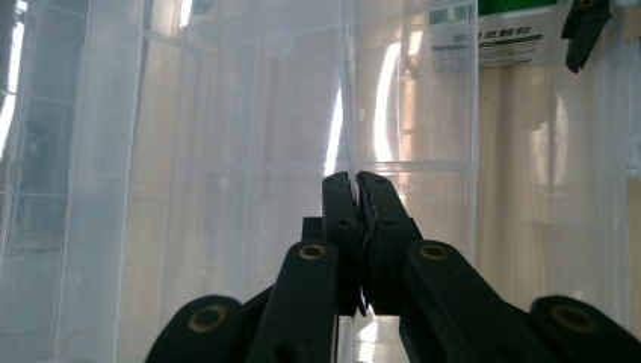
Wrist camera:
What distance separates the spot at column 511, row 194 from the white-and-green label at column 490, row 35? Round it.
12 cm

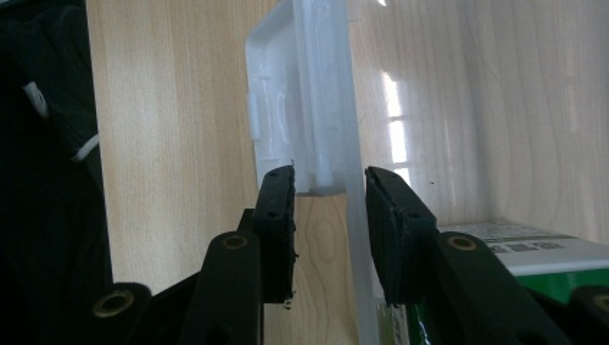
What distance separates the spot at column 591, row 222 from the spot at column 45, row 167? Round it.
37 cm

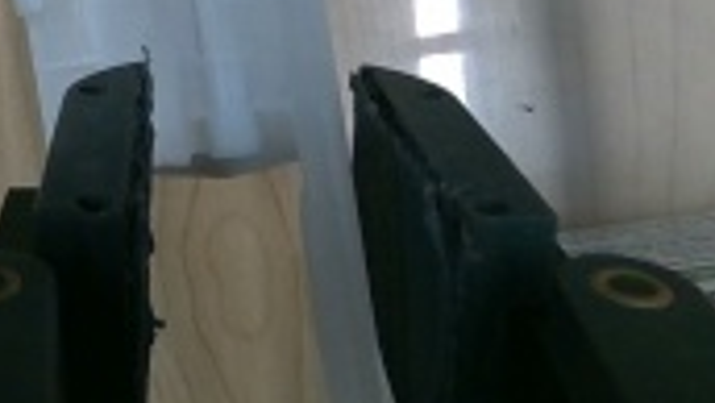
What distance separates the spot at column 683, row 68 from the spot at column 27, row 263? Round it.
15 cm

